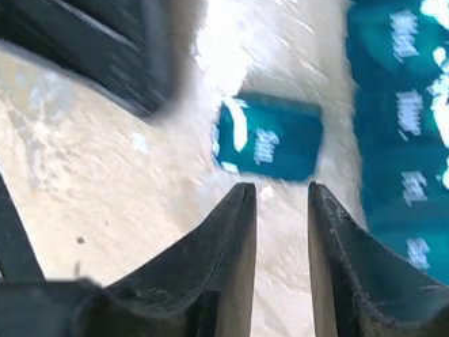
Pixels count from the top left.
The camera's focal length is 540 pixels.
**What side-to-side motion aligns the claw with the strip at (404, 41) in millimetres? Positive means right.**
41

**Compute the depth of the strip at (404, 41) in camera coordinates. In millimetres, please.**
180

